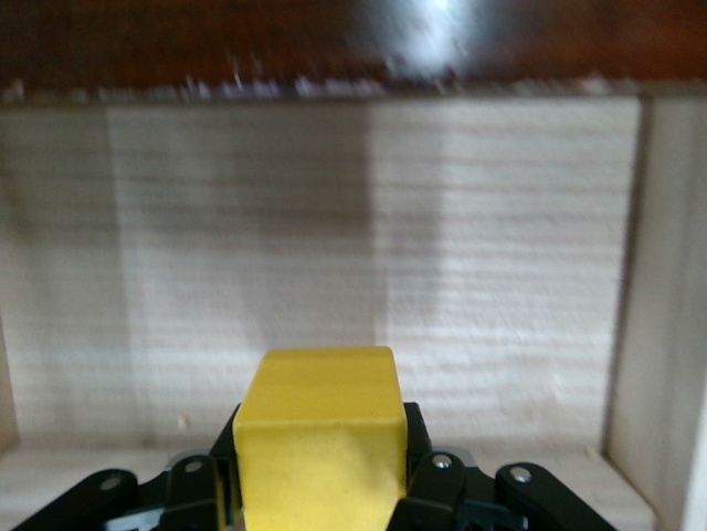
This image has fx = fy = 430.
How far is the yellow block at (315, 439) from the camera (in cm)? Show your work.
True size ≈ 4.7 cm
Opposite edges: (234, 439), (405, 439)
Size in the image = 405 − 234 = 171 px
Distance = focal length × true size / size in the image = 430 × 4.7 / 171 = 11.8 cm
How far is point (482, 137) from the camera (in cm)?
18.5
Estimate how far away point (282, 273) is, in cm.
19.8
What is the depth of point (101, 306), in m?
0.204
